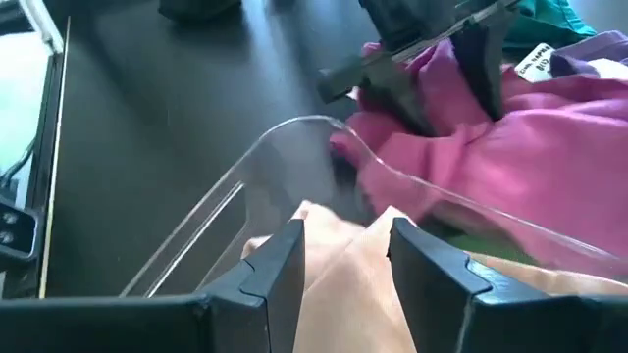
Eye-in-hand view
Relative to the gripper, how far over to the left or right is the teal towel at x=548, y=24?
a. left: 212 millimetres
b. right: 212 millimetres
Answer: b. right: 212 millimetres
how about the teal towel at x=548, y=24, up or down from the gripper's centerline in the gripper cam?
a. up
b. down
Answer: a. up
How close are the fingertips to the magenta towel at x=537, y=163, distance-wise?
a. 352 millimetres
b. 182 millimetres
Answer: b. 182 millimetres
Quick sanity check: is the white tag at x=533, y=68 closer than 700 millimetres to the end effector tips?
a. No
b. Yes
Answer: b. Yes
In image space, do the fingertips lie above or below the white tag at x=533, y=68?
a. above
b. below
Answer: b. below
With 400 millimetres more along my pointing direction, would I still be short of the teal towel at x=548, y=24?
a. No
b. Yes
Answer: a. No
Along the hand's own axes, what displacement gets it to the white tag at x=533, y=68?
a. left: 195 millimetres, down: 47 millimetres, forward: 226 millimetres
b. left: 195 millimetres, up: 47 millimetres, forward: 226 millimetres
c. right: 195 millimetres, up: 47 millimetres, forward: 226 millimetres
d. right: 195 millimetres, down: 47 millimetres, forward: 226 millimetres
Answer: c. right: 195 millimetres, up: 47 millimetres, forward: 226 millimetres
